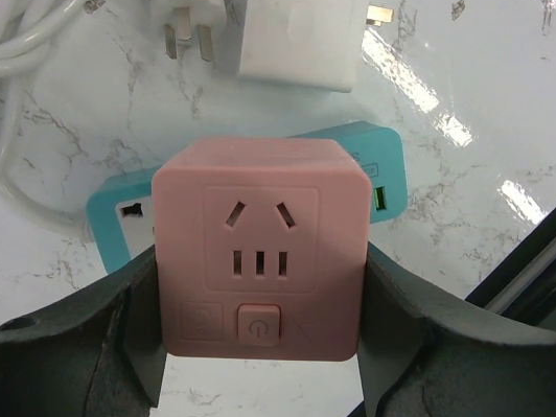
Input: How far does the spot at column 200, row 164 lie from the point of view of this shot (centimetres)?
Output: The depth is 11.0 centimetres.
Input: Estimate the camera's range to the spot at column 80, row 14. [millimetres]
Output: The depth is 193 millimetres.
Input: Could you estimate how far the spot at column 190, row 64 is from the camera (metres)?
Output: I'd say 0.208 metres.
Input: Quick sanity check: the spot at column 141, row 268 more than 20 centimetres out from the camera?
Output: no
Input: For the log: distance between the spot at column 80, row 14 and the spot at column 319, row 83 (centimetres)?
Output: ~12.1 centimetres
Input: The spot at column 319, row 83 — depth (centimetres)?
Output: Approximately 19.1 centimetres.
